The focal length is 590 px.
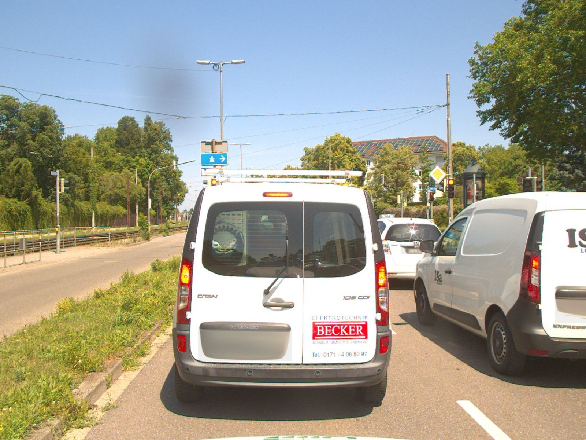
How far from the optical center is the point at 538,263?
5.32 meters

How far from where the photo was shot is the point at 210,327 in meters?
4.37

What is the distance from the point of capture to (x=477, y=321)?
6.71m

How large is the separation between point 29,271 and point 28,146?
54.1m

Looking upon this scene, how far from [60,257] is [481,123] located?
3402cm

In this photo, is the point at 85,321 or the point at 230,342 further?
the point at 85,321

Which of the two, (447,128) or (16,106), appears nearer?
(447,128)

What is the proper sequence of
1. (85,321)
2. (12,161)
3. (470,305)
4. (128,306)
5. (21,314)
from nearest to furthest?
(470,305) < (85,321) < (128,306) < (21,314) < (12,161)

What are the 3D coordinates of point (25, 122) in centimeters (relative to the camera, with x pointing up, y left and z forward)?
(1044, 3016, 6595)

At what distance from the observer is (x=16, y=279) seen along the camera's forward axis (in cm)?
1529

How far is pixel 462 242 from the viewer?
7.40 metres

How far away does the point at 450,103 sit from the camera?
40.9 meters

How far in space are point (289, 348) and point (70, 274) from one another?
44.2ft

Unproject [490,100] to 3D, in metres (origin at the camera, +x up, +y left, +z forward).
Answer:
(8.06, -13.98, 42.07)

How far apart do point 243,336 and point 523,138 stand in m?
46.3

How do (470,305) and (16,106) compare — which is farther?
(16,106)

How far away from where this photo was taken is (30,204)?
5553 centimetres

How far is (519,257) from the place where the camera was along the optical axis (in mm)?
5729

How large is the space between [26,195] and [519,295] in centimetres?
5604

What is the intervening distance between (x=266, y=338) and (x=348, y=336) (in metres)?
0.62

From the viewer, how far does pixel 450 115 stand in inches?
1612

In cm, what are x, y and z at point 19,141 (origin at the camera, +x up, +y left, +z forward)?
(816, 2990, 6383)

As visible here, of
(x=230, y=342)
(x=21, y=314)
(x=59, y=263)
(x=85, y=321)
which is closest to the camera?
(x=230, y=342)
